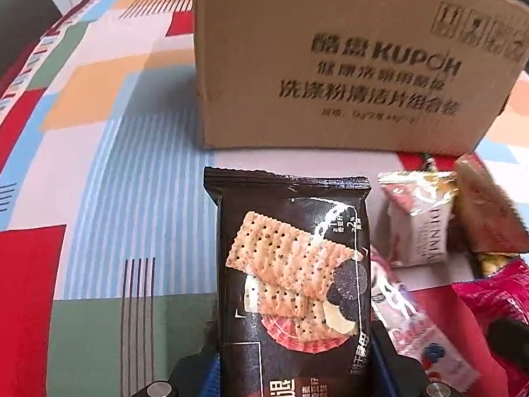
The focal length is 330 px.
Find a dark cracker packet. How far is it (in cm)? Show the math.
Position in the image: (294, 258)
Endpoints: (220, 337), (369, 331)
Apparent size = √((369 − 220)² + (337 − 331)²) = 149 px
Real size ≈ 4.7 cm
Depth = focal length × real size / apparent size = 330 × 4.7 / 149 = 10.4 cm
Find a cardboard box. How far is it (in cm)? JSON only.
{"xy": [327, 40], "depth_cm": 16.3}
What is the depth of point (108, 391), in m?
0.141
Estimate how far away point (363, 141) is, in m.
0.237
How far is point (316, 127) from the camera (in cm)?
22.2
